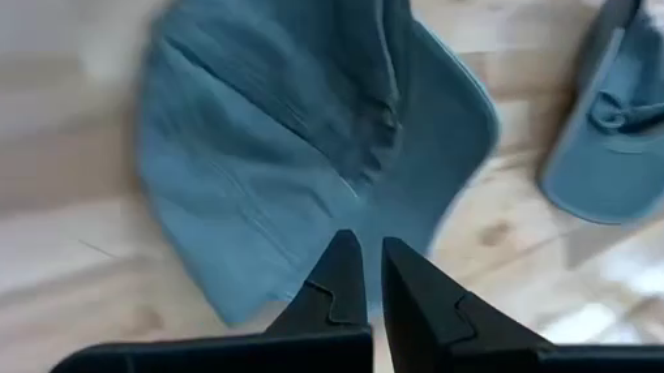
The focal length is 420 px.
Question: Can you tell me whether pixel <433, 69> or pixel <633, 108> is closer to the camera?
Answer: pixel <433, 69>

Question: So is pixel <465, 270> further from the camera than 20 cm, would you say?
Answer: yes

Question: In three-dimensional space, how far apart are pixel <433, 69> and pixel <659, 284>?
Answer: 55.0 cm

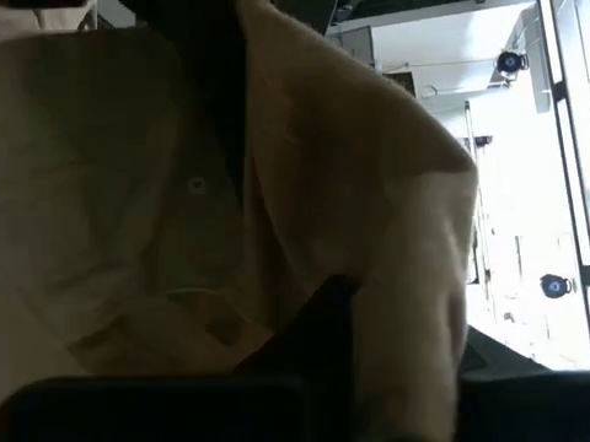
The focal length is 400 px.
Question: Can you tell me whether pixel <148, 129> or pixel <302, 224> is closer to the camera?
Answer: pixel <302, 224>

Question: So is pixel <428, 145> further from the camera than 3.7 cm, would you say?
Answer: yes

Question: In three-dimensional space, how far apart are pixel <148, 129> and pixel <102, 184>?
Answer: 3.0 cm

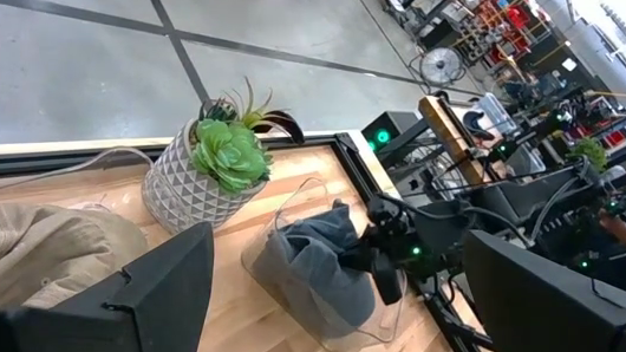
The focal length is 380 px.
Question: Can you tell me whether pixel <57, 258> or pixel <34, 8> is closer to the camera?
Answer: pixel <57, 258>

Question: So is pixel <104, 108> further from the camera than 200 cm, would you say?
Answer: no

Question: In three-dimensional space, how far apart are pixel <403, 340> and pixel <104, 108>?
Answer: 148.5 cm

